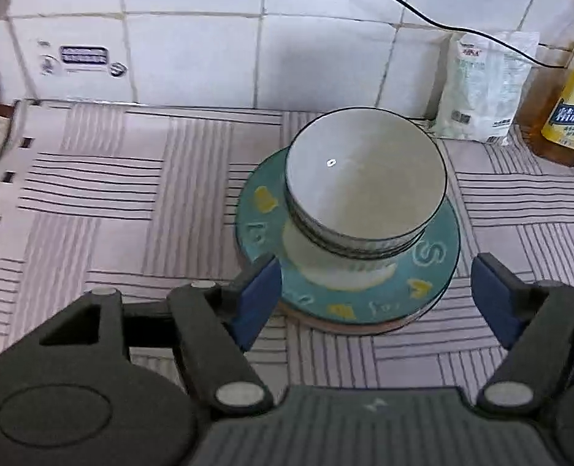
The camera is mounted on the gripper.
Prompt: Check whether the camera can see a white bag. Answer yes or no.
Response: yes

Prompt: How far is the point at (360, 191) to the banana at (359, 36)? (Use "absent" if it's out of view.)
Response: absent

Prompt: Distance of the teal plate at (256, 231) from the lens? (Use "absent" if it's out of view.)
Response: about 39.9 centimeters

